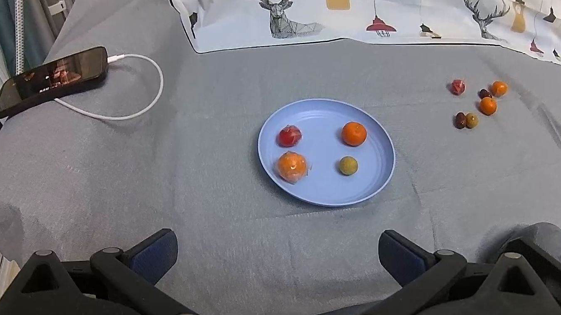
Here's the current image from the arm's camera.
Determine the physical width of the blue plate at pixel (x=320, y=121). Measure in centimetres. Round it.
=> 20 cm.
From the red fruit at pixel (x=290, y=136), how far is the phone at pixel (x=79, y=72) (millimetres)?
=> 302 mm.
